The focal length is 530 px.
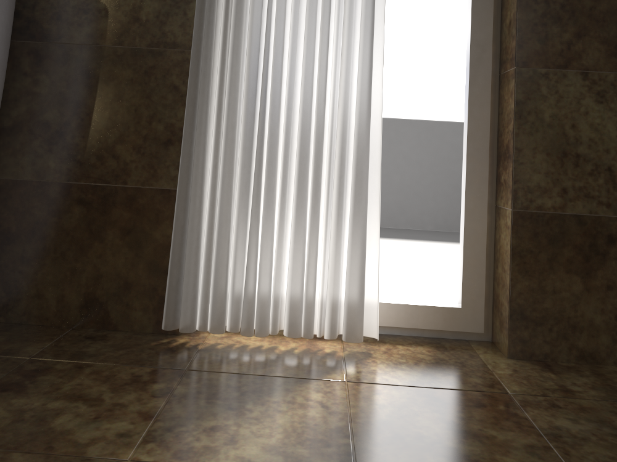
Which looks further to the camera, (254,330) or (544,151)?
(254,330)

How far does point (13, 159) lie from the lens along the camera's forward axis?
136 centimetres

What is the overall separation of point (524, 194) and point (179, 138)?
87 centimetres

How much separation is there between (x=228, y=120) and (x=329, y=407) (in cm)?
65

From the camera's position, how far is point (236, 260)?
52.2 inches

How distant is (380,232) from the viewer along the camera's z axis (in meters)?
3.67

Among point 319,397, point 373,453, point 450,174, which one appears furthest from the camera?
point 450,174

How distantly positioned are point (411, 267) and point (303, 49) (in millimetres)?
1524

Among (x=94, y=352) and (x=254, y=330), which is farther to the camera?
(x=254, y=330)

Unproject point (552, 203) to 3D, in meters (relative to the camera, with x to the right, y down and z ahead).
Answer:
(0.60, -0.07, 1.34)

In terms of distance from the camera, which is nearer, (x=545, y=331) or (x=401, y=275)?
(x=545, y=331)

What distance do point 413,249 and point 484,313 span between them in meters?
1.58

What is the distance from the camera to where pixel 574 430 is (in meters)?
1.05

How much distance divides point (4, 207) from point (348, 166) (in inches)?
34.6

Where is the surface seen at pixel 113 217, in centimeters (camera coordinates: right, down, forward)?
(-49, -3, 137)

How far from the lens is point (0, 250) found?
139 centimetres

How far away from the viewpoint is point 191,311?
1326 mm

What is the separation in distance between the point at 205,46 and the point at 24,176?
0.57 meters

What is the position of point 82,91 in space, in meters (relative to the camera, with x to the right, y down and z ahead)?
(-0.58, -0.35, 1.33)

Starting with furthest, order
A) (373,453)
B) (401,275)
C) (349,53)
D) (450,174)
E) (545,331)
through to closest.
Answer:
(450,174), (401,275), (545,331), (349,53), (373,453)

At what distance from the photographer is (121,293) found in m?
1.39

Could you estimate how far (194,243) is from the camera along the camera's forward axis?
1.31m

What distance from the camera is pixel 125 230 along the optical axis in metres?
1.37
